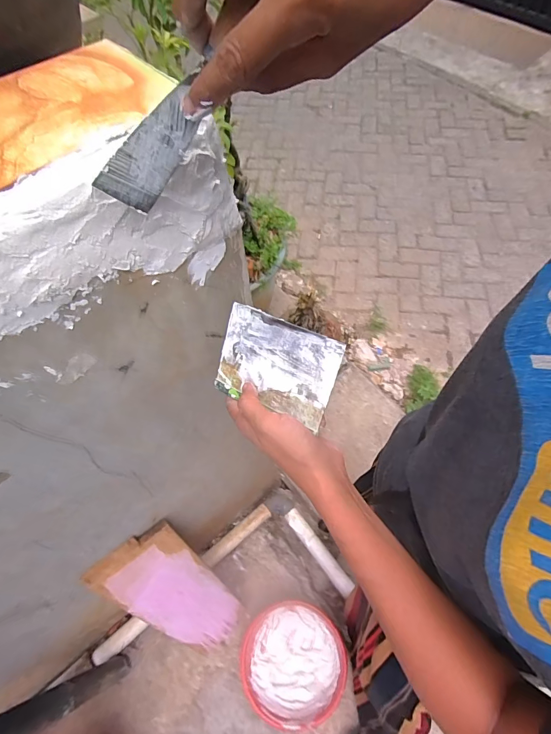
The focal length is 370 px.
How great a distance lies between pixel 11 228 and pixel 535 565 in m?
0.33

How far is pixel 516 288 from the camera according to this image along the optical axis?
1.72 meters

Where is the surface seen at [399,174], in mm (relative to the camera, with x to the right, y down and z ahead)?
(708, -1100, 2111)

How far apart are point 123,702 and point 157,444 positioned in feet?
3.03

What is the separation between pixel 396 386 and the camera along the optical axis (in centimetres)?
151.0

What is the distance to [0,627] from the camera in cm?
54.7

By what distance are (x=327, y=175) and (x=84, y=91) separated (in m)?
2.07

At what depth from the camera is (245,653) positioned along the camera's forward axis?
93.7 centimetres

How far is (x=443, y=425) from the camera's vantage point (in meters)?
0.28

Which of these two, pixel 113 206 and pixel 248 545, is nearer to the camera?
pixel 113 206

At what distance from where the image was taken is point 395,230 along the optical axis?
1936 millimetres

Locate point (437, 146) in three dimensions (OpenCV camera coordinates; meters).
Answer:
(0.987, -1.343, 2.246)

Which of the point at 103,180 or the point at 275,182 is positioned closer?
the point at 103,180

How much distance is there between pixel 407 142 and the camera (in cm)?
224.6

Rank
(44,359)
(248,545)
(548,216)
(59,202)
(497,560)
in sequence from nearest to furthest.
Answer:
1. (497,560)
2. (59,202)
3. (44,359)
4. (248,545)
5. (548,216)

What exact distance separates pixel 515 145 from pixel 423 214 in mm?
847

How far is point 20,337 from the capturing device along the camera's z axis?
0.25 meters

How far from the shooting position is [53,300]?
0.812 ft

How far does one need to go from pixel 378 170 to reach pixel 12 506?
2352mm

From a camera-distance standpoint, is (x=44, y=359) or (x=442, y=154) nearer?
(x=44, y=359)

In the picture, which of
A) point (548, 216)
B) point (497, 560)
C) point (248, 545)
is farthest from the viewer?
point (548, 216)

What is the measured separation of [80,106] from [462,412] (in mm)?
335

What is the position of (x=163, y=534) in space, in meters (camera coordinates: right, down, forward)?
(-0.205, 0.307, 0.678)
